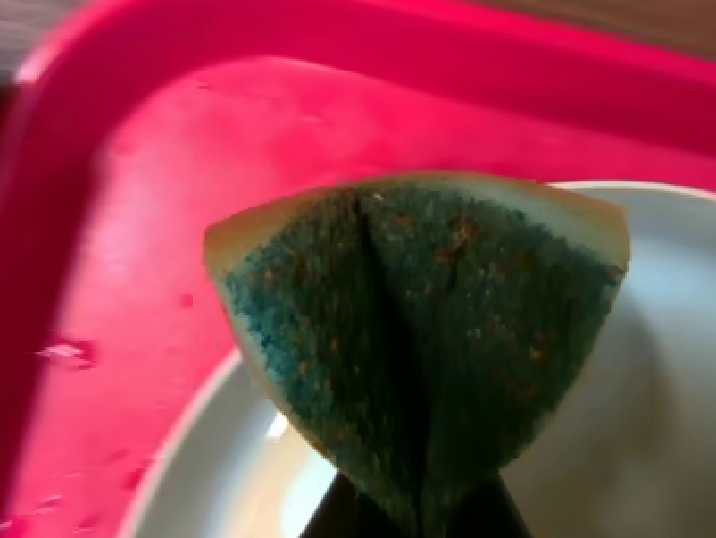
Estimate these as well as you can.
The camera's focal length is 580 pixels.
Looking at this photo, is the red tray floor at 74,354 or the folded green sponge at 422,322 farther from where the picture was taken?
the red tray floor

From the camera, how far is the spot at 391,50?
~12.4 cm

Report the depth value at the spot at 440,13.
~11.5 cm

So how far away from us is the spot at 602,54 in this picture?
~11.5 cm

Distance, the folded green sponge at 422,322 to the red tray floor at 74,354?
~8.7 cm

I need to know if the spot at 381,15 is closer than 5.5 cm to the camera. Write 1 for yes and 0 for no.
0

